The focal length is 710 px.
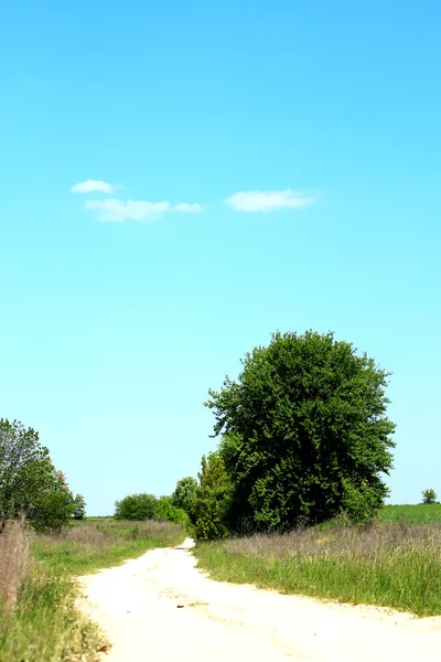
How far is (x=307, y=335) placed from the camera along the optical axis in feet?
135

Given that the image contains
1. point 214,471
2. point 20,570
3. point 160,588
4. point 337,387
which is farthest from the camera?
point 214,471

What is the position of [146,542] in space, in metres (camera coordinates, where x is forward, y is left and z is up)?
(56.03, 5.90, -16.75)

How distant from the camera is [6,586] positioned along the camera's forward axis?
1081cm

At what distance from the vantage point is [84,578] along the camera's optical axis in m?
24.0

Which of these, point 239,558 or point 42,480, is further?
point 42,480

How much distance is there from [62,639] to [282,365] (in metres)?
31.3

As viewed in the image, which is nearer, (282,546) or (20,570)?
(20,570)

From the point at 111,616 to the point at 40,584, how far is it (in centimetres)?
154

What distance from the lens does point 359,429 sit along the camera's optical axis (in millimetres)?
38438

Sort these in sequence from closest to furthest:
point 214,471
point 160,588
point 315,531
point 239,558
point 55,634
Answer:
point 55,634 → point 160,588 → point 239,558 → point 315,531 → point 214,471

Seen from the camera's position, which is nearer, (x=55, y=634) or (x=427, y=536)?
(x=55, y=634)

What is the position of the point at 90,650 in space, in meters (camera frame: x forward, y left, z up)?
(9.89, 1.81, -4.47)

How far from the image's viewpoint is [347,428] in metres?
38.1

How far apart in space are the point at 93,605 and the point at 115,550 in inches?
1035

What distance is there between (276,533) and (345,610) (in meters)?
20.0

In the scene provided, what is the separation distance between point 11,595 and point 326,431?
93.2 feet

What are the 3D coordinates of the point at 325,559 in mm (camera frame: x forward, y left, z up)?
(19094, -2846, -6183)

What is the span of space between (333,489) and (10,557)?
91.6 feet

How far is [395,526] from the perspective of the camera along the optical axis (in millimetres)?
28234

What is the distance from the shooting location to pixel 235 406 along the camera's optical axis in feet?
137

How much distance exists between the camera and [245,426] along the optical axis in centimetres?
4031

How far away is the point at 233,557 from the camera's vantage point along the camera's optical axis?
25078mm
